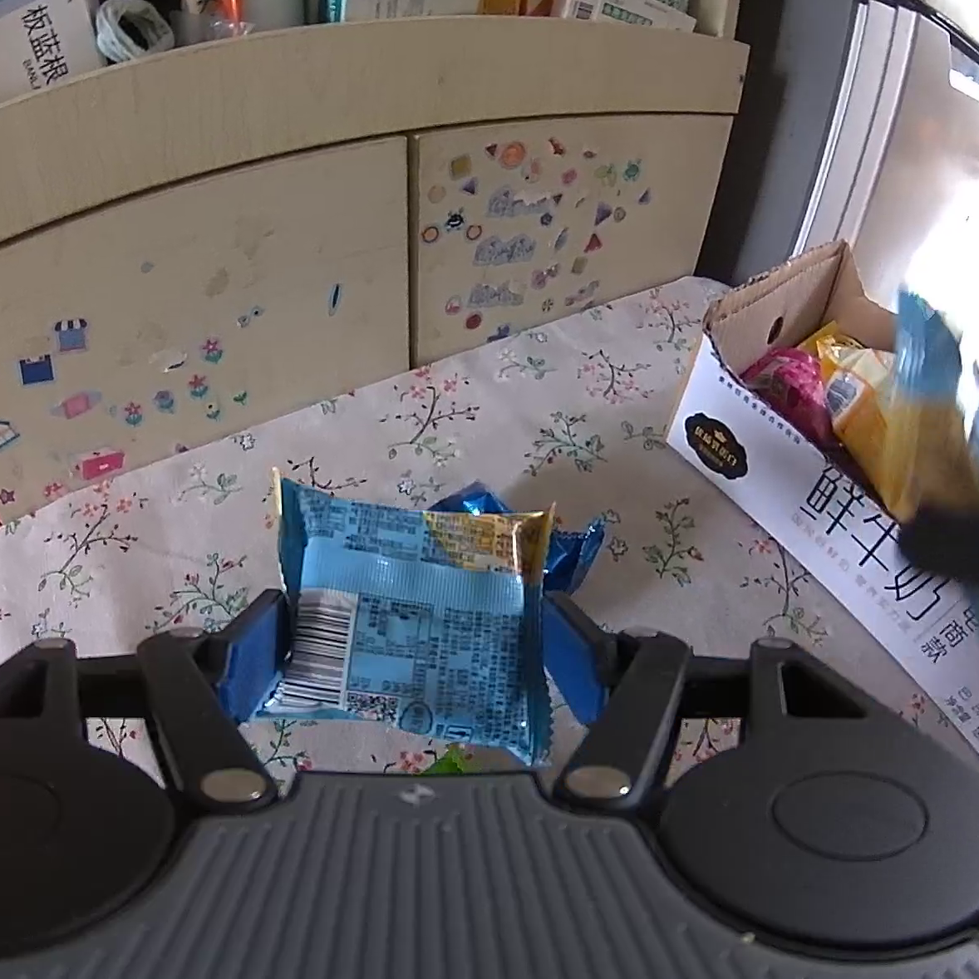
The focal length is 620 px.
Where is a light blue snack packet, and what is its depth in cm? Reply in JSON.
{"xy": [411, 606], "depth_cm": 14.0}
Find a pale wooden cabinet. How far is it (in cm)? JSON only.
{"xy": [224, 290], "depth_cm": 27.7}
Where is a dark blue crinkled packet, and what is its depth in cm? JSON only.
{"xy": [569, 556], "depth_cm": 23.6}
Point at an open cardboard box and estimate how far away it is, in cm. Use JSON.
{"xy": [864, 556], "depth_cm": 22.1}
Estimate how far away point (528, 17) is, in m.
0.25
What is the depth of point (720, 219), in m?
0.48
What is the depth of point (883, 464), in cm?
20.5
